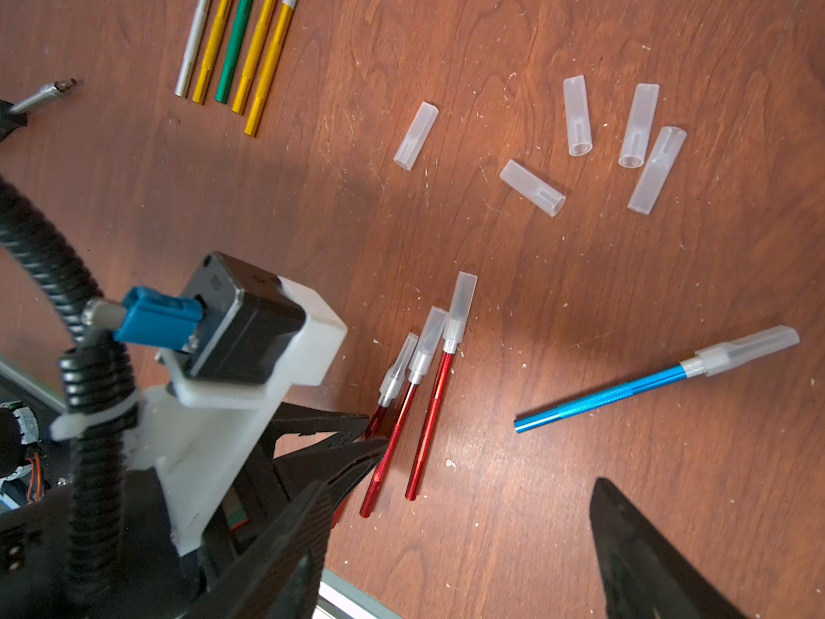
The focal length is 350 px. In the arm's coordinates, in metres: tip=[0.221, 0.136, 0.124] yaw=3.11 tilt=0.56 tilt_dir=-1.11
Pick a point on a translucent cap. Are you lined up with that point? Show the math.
Translucent cap: at (721, 357)
Spot straight below the gripper: (519, 398)
Error right in the picture ≈ 0.102 m
Error up in the picture ≈ 0.028 m
Picture right, in the arm's axes = (cos(yaw), sin(yaw)) = (cos(3.11), sin(3.11)) = (-1.000, 0.032)
Picture up, in the arm's axes = (-sin(yaw), cos(yaw)) = (-0.032, -1.000)
Move = error right × picture right + error up × picture up = 0.102 × (-1.000, 0.032) + 0.028 × (-0.032, -1.000) = (-0.103, -0.025) m
Goal = tip + move = (0.221, 0.136) + (-0.103, -0.025) = (0.118, 0.111) m
Distance to move = √((-0.103)² + (-0.025)²) = 0.106 m
Lined up (within 0.02 m)? 0.106 ≥ 0.02, so no
